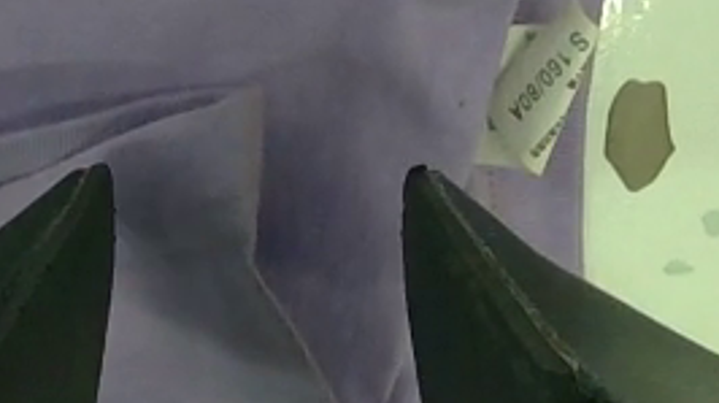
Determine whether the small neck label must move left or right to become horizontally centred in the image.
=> left
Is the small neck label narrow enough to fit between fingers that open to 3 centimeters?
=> yes
